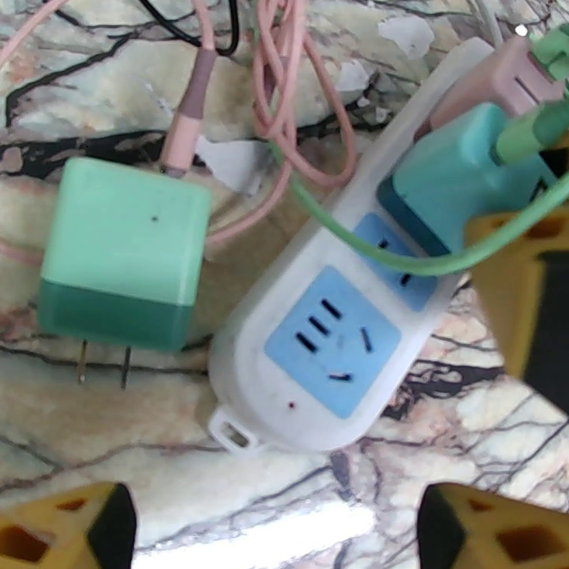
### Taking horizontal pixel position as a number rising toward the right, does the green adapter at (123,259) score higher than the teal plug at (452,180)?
no

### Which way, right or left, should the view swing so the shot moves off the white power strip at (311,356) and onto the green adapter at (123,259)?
left

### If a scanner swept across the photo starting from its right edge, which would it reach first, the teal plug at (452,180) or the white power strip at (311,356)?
the teal plug

